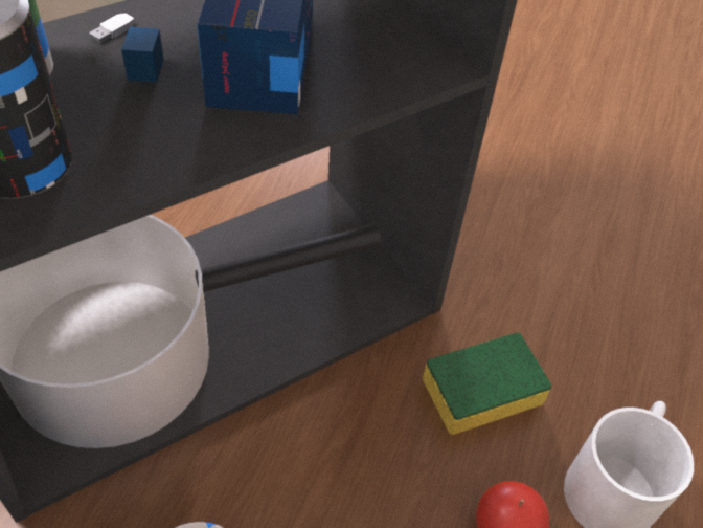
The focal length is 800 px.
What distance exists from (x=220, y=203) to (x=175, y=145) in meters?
0.401

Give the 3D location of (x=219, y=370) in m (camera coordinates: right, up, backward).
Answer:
(-0.132, -0.106, -0.798)

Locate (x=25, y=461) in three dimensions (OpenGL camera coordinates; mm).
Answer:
(-296, -179, -726)

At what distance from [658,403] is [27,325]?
61.4 centimetres

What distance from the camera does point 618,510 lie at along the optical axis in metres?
0.679

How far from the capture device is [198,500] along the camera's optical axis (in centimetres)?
72.3

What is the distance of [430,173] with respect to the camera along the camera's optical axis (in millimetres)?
758

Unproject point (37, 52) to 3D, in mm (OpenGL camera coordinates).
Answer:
(-181, 121, -460)

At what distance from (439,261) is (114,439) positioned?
355mm

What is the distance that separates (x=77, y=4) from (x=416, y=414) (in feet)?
2.440

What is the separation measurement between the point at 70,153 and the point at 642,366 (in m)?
0.610

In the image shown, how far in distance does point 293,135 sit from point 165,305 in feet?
1.114

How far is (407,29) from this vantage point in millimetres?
655

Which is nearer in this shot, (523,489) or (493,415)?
(523,489)

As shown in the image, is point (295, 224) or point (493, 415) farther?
point (295, 224)

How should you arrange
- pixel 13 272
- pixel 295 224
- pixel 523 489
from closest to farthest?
pixel 523 489 → pixel 13 272 → pixel 295 224

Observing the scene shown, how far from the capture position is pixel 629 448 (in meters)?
0.753

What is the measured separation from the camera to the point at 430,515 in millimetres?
727

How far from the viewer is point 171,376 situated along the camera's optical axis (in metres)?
0.706

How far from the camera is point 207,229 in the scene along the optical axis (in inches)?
35.93

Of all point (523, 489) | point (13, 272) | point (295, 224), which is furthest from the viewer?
point (295, 224)

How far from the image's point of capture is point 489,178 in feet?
3.304
